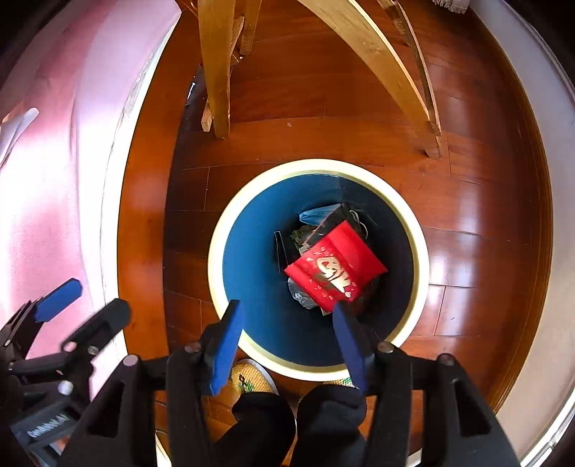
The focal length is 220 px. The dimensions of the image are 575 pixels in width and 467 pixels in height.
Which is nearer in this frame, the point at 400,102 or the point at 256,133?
the point at 400,102

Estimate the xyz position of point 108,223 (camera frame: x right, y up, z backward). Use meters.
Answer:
(-0.278, 0.037, -0.256)

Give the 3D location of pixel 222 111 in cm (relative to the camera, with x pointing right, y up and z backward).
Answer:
(-12.5, 26.1, -34.8)

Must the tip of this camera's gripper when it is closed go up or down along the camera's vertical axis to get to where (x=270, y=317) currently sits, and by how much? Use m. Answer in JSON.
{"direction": "down", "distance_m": 0.068}

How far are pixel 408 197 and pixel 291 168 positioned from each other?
1.016 ft

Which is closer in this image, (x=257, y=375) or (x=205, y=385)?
(x=205, y=385)

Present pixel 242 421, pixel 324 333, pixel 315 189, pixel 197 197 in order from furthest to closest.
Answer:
pixel 197 197 > pixel 242 421 > pixel 324 333 > pixel 315 189

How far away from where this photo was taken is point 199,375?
0.064 m

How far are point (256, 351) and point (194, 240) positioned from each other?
0.399 meters

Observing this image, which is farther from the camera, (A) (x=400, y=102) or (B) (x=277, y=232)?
(B) (x=277, y=232)

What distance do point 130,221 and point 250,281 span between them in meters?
0.235

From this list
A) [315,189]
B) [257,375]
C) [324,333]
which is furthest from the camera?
[257,375]

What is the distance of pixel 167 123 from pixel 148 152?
0.272ft

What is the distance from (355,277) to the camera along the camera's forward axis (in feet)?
0.956

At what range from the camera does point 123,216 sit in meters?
0.287

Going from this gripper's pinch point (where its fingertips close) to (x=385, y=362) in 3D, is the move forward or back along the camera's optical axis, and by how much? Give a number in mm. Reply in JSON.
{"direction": "back", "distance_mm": 65}

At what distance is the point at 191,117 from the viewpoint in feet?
1.755

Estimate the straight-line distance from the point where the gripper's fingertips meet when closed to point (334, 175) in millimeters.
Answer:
156

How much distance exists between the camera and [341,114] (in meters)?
0.428

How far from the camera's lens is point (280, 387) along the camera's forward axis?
498 millimetres

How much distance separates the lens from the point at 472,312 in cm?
36.9

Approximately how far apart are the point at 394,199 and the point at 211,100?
0.338 metres

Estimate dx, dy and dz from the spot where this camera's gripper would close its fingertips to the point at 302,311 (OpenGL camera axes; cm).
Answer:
(2.4, -8.0, -25.7)

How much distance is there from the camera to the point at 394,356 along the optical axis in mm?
66

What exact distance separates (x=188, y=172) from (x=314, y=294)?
480 mm

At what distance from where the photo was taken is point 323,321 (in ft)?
1.181

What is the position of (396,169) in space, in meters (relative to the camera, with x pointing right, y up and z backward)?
(0.230, 0.168, -0.407)
